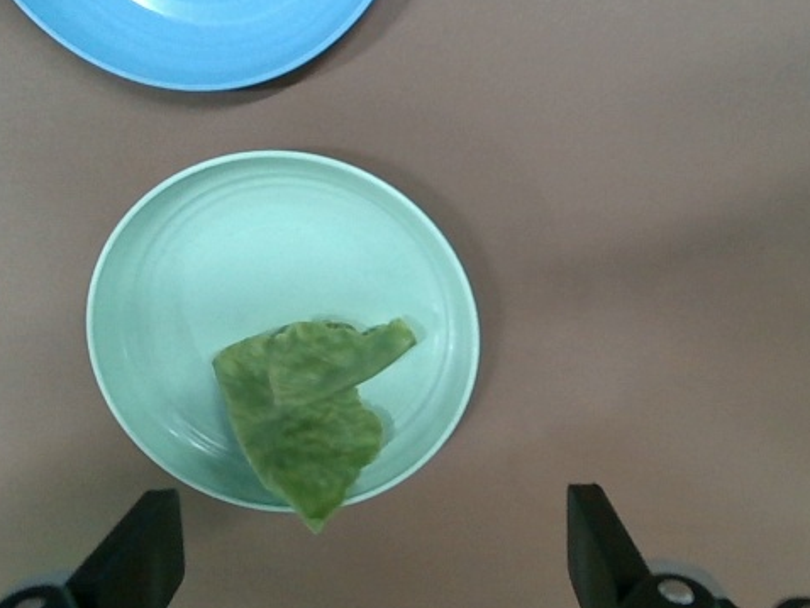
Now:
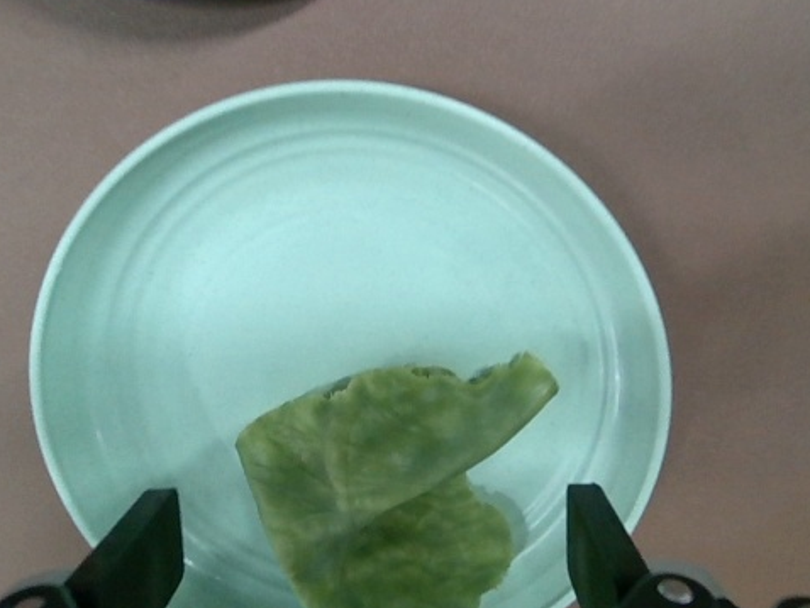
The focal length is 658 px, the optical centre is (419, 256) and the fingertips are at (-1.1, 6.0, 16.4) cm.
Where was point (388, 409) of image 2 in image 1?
[310, 346]
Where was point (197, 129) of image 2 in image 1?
[199, 172]
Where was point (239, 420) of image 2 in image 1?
[215, 347]
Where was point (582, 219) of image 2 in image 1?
[433, 243]
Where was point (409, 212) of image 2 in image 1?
[332, 226]
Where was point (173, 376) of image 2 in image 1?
[174, 317]
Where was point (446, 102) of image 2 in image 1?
[353, 170]
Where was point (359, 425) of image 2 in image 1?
[291, 355]
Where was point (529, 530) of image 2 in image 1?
[395, 429]
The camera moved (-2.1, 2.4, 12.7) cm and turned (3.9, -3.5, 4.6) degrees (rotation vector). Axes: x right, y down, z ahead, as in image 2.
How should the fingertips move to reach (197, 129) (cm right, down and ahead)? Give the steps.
Match in image 1: (199, 172)
Lens distortion: small
With the camera's turn undone = (199, 172) rotated by (-3.9, 3.5, -4.6) degrees = (240, 234)
Shift in y = 234 − 129 = 105 px
Pixels from centre = 234 − 256 = -22 px
Depth = (focal length × move down − pixels from centre × move ahead) ÷ shift = (658 × 2.4 − (-22) × 12.7) ÷ 105 = (1579.2 − (-279.4)) ÷ 105 = 1858.6 ÷ 105 = 17.7 cm
Right of the camera = (x − centre x) × depth ÷ focal length = (197 − 419) × 17.7 ÷ 658 = -6.0 cm
Down from the camera = (y − centre y) × depth ÷ focal length = (129 − 256) × 17.7 ÷ 658 = -3.4 cm
From the fingertips = (right, down, depth) − fingertips = (-6.0, -3.4, 17.7) − (-1.1, 6.0, 16.4) = (-4.9, -9.4, 1.3) cm
Between the fingers? no
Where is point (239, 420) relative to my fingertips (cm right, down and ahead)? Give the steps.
Match in image 1: (215, 347)
Lens distortion: small, but there's too little parallax to triangulate reliably
Estimated depth ≈ 22.6 cm
Right of the camera = (x − centre x) × depth ÷ focal length = (239 − 419) × 22.6 ÷ 658 = -6.2 cm
Down from the camera = (y − centre y) × depth ÷ focal length = (420 − 256) × 22.6 ÷ 658 = 5.6 cm
From the fingertips = (right, down, depth) − fingertips = (-6.2, 5.6, 22.6) − (-1.1, 6.0, 16.4) = (-5.1, -0.4, 6.2) cm
Between the fingers? no
